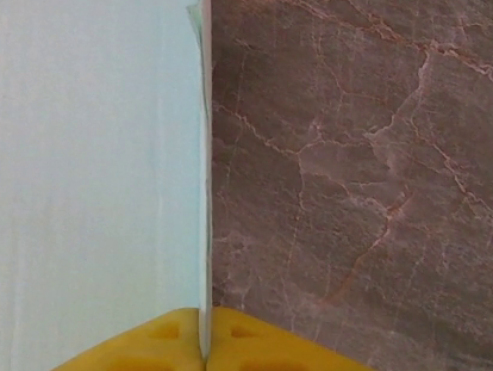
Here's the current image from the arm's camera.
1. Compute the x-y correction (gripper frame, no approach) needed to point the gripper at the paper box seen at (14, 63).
left: 5.5 centimeters, up: 3.8 centimeters
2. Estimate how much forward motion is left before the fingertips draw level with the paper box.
about 6.3 centimeters
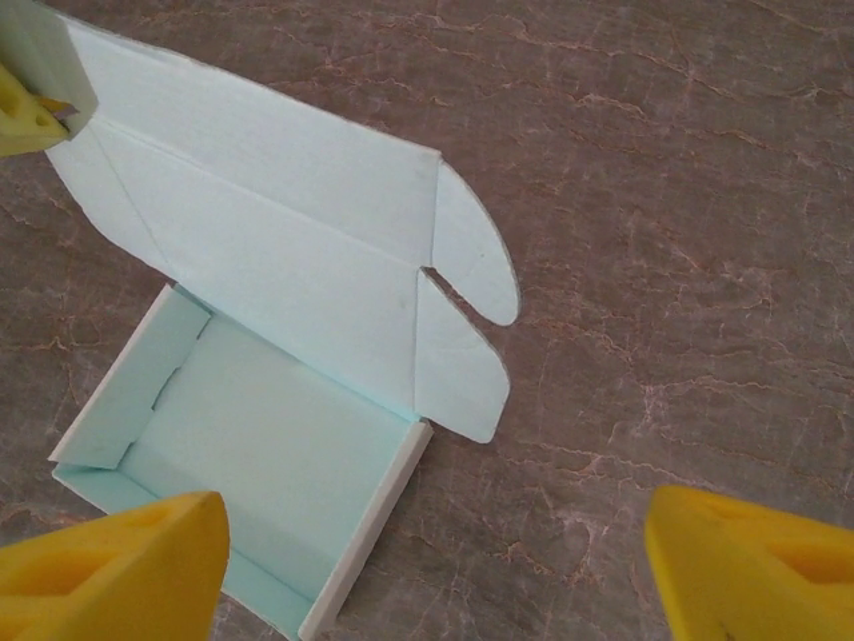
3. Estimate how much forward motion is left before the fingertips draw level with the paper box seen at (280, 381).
about 17.4 centimeters
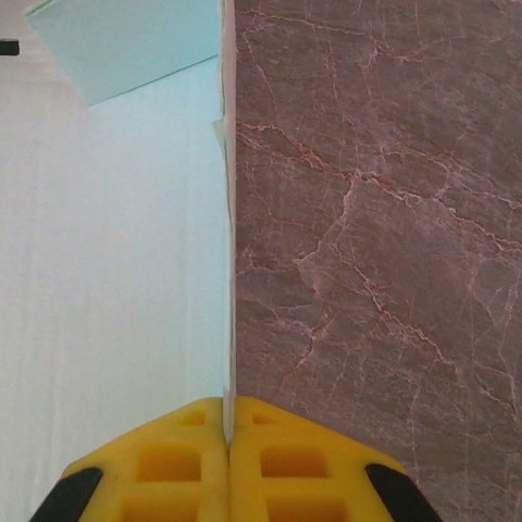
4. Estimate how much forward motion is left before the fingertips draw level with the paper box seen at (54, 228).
about 5.0 centimeters
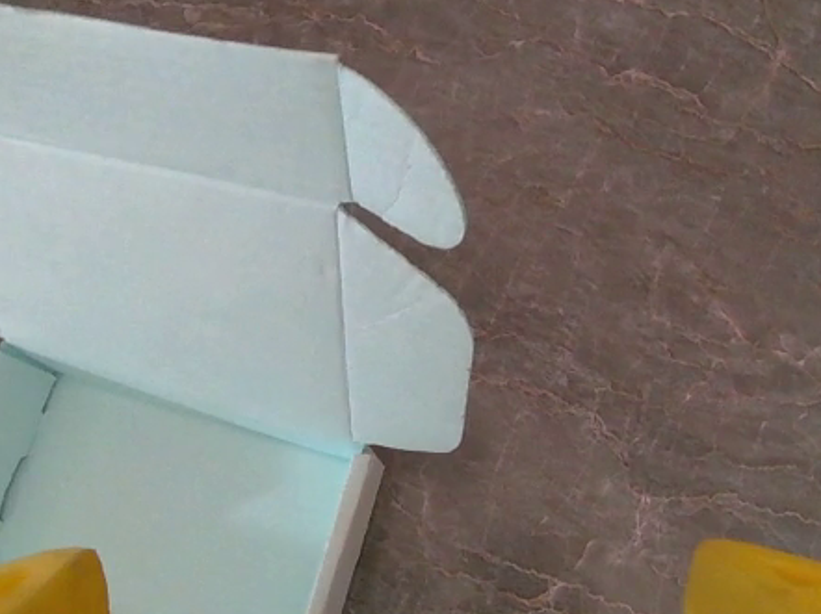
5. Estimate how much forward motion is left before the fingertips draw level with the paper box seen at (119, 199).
about 11.7 centimeters
